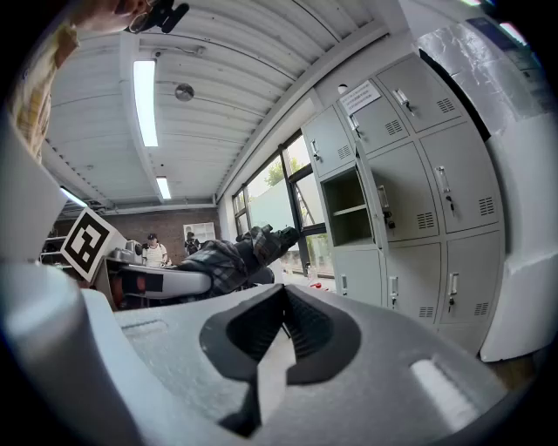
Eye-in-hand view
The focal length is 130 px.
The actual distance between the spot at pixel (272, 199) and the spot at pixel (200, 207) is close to 3.20 meters.
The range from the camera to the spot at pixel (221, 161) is 2.80 meters.
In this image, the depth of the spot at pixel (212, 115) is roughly 1.54 meters.
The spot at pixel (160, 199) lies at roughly 3.35 meters from the camera.
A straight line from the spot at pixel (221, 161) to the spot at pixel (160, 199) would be 2.63 meters long.
